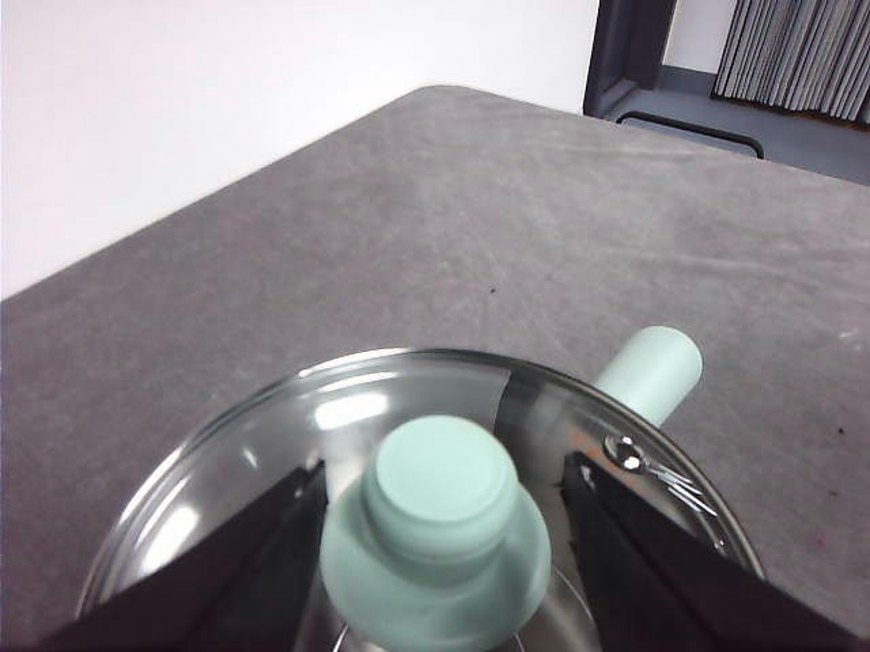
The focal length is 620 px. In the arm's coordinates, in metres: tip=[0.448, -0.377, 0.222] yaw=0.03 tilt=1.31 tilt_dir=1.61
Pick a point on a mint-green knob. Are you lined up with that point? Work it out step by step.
Mint-green knob: at (438, 491)
Spot straight below the gripper: (450, 474)
Offset right in the image ≈ -0.002 m
Offset up in the image ≈ -0.005 m
Image right, in the arm's axes = (cos(yaw), sin(yaw)) = (cos(0.03), sin(0.03)) = (1.000, 0.030)
Image up, in the arm's axes = (-sin(yaw), cos(yaw)) = (-0.030, 1.000)
Move = offset right × image right + offset up × image up = -0.002 × (1.000, 0.030) + (-0.005) × (-0.030, 1.000) = (-0.002, -0.005) m
Target = tip + move = (0.448, -0.377) + (-0.002, -0.005) = (0.446, -0.382) m
Distance to move = √((-0.002)² + (-0.005)²) = 0.005 m
Lined up (within 0.02 m)? 0.005 < 0.02, so yes
